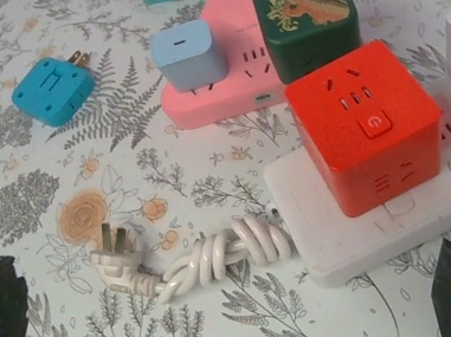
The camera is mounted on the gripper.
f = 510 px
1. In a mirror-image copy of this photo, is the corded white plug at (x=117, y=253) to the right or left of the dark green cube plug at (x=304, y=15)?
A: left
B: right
B
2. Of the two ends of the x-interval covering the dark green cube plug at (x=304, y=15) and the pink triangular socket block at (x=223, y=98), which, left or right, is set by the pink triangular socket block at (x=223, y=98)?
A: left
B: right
A
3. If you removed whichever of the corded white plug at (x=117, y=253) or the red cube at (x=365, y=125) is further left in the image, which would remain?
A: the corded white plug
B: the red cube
B
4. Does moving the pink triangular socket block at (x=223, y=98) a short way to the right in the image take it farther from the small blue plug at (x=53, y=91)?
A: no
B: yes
B
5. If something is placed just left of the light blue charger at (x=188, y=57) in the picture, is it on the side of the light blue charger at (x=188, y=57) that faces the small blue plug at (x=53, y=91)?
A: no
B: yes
B
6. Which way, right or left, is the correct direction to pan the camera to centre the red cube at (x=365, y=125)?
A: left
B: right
B
